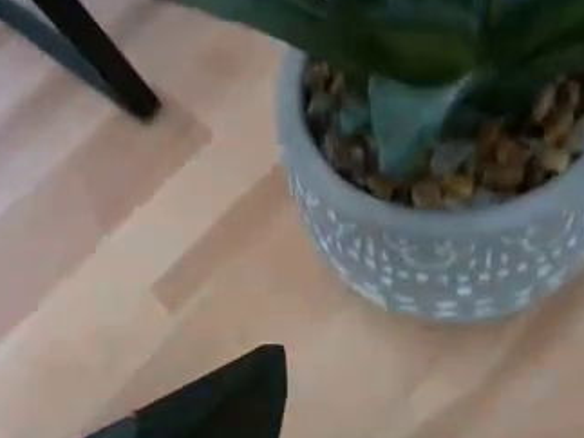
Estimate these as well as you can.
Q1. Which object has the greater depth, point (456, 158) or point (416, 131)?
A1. Point (456, 158).

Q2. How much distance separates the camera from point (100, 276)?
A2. 226 mm.

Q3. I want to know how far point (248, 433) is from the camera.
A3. 94 mm.

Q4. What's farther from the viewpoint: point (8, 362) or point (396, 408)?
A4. Point (8, 362).

